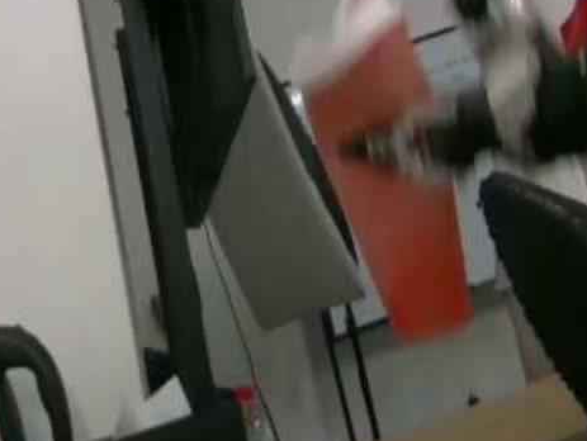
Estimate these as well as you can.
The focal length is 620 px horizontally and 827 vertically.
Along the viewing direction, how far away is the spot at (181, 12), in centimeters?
101.8
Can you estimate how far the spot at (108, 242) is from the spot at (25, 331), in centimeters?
15.2
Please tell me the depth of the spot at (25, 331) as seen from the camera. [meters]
0.743
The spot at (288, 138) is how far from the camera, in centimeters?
181.1
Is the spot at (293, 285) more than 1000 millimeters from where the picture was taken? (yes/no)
yes
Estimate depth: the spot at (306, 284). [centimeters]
208.6
